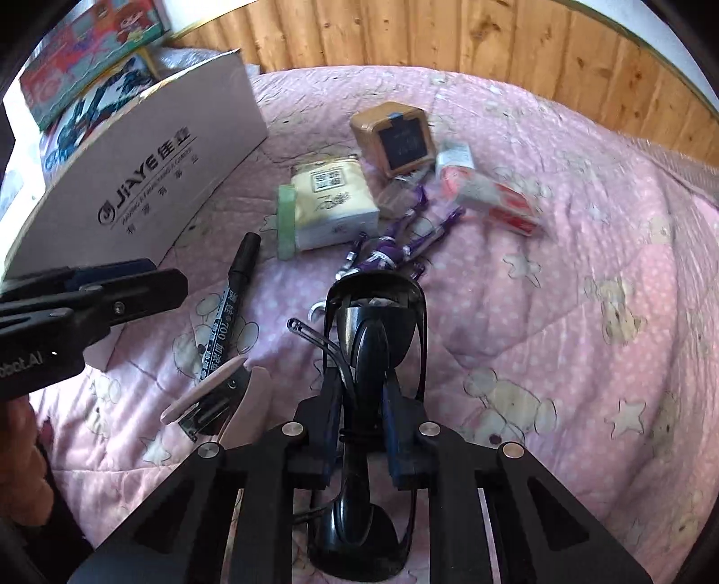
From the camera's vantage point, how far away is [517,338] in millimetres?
136

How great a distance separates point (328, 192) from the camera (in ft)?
0.545

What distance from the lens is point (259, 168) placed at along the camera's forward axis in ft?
0.772

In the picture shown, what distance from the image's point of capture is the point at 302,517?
103 millimetres

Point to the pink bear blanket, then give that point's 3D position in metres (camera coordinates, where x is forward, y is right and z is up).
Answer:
(561,314), at (0.138, 0.125, -0.006)

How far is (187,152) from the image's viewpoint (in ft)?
0.577

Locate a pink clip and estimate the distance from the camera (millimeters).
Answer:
[215,395], 112 millimeters

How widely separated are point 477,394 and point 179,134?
0.280 meters

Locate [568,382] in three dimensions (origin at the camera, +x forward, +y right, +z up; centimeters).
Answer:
(11.9, 11.8, -4.4)

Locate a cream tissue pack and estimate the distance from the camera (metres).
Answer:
[332, 202], 0.161 metres

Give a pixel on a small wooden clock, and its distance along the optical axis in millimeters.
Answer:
(396,134), 168 millimeters

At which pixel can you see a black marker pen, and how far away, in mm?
[226, 309], 153 mm

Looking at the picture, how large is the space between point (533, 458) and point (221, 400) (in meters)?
0.127

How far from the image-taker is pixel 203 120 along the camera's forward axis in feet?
0.573

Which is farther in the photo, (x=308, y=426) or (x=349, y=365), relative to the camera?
(x=349, y=365)

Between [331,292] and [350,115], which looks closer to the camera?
[331,292]

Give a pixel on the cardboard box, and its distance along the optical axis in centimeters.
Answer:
(148,179), 15.1 centimeters

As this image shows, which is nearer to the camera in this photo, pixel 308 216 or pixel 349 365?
pixel 349 365

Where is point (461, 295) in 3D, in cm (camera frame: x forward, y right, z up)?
(15.2, 5.9, 0.5)

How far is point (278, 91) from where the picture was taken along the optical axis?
1.170ft

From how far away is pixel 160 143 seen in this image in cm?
14.6

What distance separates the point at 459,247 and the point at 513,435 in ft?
0.384

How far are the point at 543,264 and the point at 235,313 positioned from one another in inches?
7.96
